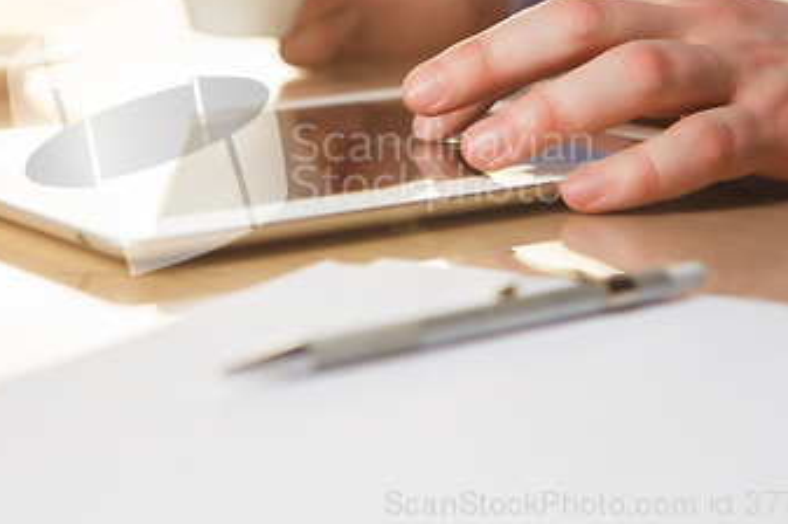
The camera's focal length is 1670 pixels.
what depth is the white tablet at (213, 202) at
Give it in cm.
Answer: 49.1 cm
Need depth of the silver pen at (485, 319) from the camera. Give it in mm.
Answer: 434 mm
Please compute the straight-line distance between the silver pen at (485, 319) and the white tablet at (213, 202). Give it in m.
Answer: 0.097 m
